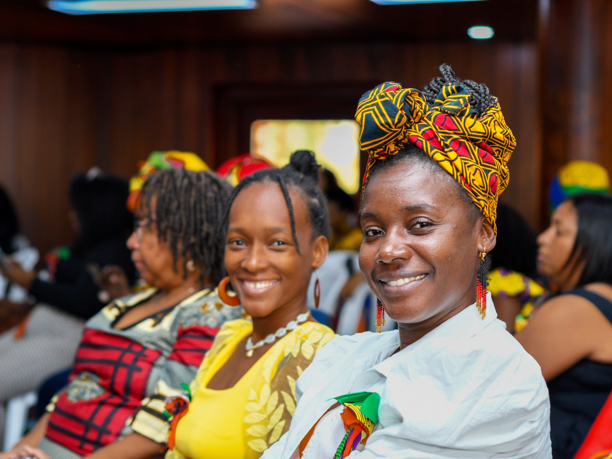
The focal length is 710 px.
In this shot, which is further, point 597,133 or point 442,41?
point 442,41

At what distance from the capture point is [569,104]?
3954 millimetres

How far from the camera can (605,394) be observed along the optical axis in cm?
218

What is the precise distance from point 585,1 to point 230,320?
2.90m

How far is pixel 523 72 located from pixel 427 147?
4871mm

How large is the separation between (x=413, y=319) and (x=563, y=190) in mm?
2788

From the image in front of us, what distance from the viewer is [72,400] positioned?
2.32m

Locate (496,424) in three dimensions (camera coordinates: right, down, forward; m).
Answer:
(0.30, 0.30, 1.11)

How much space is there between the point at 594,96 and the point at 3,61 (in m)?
4.88

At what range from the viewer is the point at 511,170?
5822 mm

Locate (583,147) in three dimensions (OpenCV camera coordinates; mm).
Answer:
(1538, -452, 3961)

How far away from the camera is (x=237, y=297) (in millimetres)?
2019

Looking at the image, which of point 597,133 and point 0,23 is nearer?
point 597,133

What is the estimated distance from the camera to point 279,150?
6.47 meters

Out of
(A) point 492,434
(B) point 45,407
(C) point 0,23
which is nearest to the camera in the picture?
(A) point 492,434

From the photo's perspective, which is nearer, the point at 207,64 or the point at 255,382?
the point at 255,382

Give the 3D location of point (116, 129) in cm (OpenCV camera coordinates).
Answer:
(-175, -92, 652)

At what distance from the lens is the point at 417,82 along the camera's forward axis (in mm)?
5893

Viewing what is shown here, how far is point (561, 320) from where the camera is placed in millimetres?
2205

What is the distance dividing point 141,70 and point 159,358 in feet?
15.4

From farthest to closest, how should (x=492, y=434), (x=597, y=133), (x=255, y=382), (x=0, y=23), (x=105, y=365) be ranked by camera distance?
(x=0, y=23) → (x=597, y=133) → (x=105, y=365) → (x=255, y=382) → (x=492, y=434)

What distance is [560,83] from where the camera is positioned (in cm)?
398

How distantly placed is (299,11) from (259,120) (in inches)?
62.5
